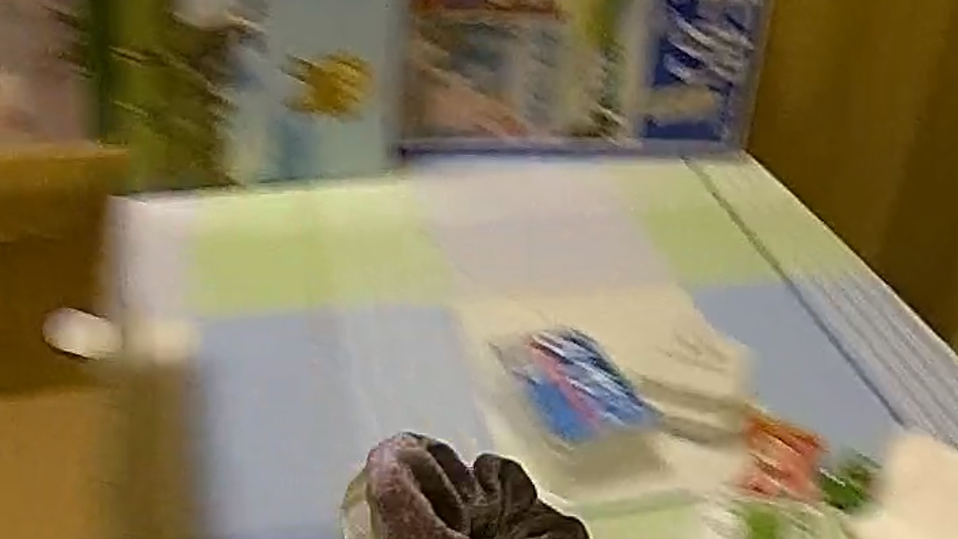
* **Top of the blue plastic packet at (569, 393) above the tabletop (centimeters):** 3.1
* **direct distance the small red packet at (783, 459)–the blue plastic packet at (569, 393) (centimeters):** 10.9
